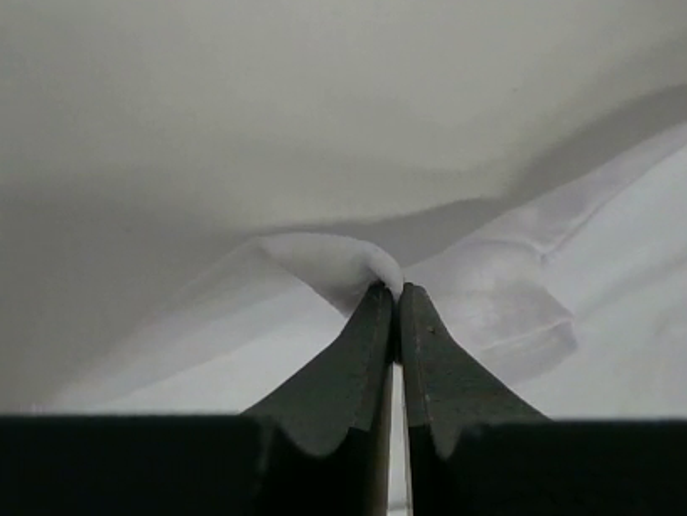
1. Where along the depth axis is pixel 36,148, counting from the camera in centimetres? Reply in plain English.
Depth: 25.2 cm.
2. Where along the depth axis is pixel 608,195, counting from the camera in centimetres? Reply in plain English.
Depth: 33.9 cm.
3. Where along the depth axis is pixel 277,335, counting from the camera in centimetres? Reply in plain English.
Depth: 28.6 cm.
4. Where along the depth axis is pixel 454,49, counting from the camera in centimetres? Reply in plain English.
Depth: 31.0 cm.
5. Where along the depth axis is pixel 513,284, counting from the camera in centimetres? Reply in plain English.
Depth: 31.7 cm.
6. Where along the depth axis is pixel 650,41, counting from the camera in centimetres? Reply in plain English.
Depth: 35.7 cm.
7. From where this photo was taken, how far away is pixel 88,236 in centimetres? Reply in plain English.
Close to 25.8 cm.
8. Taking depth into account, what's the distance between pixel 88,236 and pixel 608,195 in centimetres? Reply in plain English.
That's roughly 25.2 cm.
